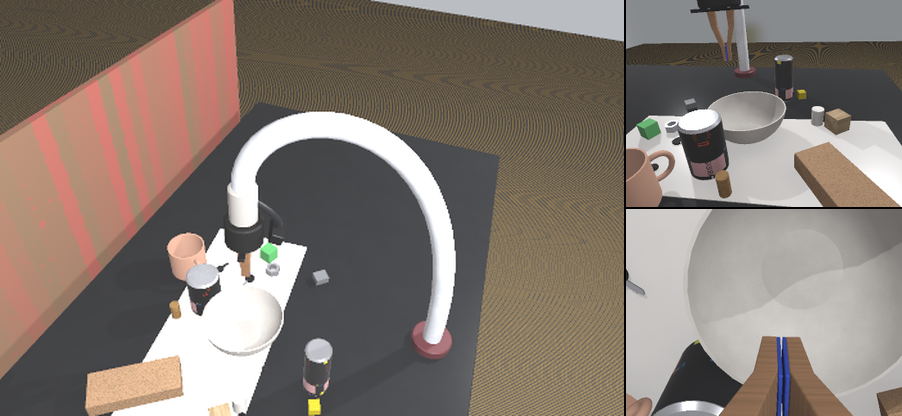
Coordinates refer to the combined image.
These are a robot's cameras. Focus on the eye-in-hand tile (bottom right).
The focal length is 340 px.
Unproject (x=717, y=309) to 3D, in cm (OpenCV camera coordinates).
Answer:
(-3.7, -0.2, 27.3)

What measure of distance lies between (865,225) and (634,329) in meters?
0.225

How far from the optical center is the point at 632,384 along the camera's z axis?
339mm

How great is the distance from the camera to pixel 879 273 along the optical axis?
277 millimetres

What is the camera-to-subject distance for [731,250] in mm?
271

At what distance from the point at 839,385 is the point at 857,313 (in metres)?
0.066

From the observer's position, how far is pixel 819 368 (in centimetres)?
28.6

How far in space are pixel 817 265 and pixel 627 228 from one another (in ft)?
0.539

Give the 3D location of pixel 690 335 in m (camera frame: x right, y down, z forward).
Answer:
(-0.070, 0.021, 0.320)

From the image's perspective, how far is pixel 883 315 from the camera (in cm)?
27.7

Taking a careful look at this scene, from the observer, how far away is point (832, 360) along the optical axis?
0.288m

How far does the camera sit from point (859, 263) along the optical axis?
0.939 ft

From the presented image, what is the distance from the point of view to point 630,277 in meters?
0.301

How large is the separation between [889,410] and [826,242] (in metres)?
0.166
